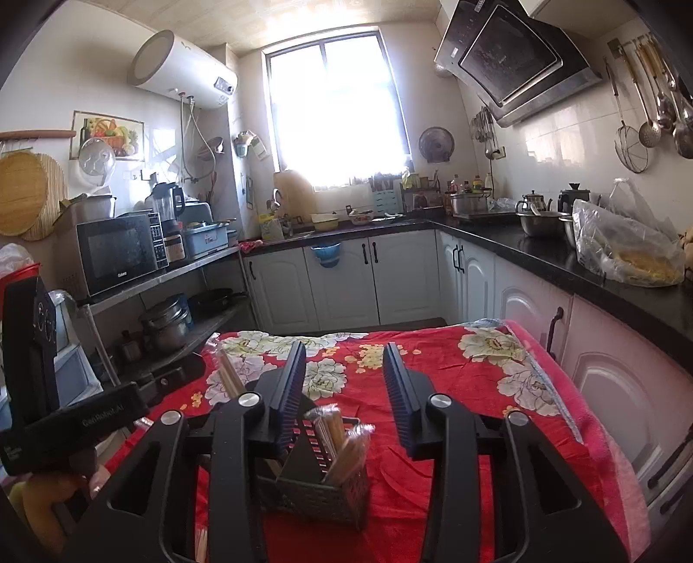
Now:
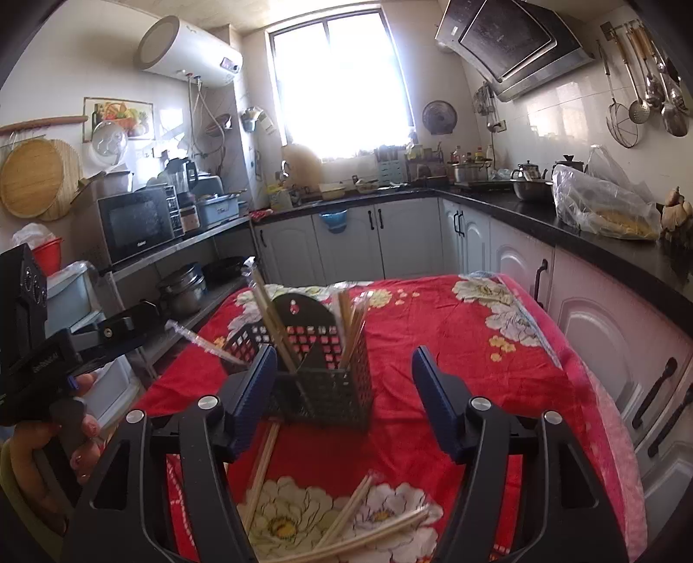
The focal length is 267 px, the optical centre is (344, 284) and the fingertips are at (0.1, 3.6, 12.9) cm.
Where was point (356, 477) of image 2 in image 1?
out of view
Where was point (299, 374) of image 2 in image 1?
[280, 483]
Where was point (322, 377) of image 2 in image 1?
[308, 489]
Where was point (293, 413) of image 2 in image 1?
[277, 506]
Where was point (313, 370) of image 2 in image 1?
[297, 482]
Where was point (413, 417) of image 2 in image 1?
[416, 517]
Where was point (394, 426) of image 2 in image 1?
[393, 527]
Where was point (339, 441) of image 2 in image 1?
[330, 539]
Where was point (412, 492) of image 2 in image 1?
out of view
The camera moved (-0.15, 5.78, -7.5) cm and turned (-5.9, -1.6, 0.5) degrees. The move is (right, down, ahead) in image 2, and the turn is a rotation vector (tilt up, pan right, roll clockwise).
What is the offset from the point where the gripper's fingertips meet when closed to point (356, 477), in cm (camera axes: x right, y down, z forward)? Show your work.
Match in image 1: out of view, so can't triangulate
Depth by eye ≈ 23.0 cm
Right of the camera ≈ 1.3 cm
Down from the camera ≈ 20.7 cm
From the fingertips = (right, down, depth) - fingertips = (1.3, 20.7, 23.0) - (0.1, 3.6, 12.9) = (1.2, 17.1, 10.1) cm
Between the fingers? no
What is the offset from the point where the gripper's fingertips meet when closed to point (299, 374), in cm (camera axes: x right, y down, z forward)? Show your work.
Match in image 1: (280, 483)
Lens distortion: too large to triangulate
Depth by eye ≈ 27.3 cm
Right of the camera ≈ -4.9 cm
Down from the camera ≈ 9.7 cm
From the fingertips = (right, down, depth) - fingertips = (-4.9, 9.7, 27.3) - (0.1, 3.6, 12.9) = (-5.0, 6.1, 14.4) cm
Between the fingers? no
